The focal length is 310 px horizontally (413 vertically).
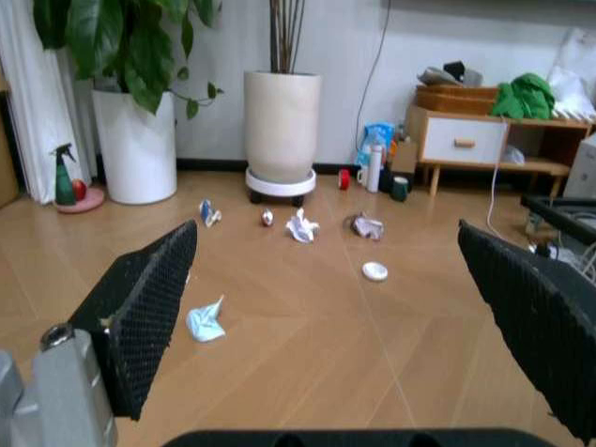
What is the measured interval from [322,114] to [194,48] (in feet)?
2.716

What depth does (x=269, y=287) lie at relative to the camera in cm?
103.5

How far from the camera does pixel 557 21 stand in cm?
189.8

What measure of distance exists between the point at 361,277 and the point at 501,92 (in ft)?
4.648

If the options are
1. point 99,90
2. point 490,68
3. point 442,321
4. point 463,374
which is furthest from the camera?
point 490,68

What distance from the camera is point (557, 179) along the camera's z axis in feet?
6.021

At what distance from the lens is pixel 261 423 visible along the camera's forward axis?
0.655 m

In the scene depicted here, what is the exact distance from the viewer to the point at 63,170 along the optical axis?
1343 millimetres

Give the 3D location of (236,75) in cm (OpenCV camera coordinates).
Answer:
(-37.2, -67.9, 184.3)

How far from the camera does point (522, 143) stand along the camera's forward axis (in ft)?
6.724

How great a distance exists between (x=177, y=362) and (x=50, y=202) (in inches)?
45.00

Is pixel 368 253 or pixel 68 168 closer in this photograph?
pixel 368 253

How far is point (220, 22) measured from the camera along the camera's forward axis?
5.761 ft

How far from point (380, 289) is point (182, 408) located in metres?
0.697

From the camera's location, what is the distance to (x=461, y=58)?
1918 millimetres

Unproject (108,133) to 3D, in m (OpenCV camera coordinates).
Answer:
(-0.883, -0.313, 1.386)

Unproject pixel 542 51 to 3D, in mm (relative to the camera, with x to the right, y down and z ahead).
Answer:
(1583, -833, 1937)

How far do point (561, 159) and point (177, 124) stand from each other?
242.2 centimetres

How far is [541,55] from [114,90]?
8.362 feet

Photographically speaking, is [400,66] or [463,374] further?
[400,66]

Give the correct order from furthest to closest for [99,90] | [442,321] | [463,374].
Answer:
[99,90] → [442,321] → [463,374]

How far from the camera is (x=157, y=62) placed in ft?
4.193
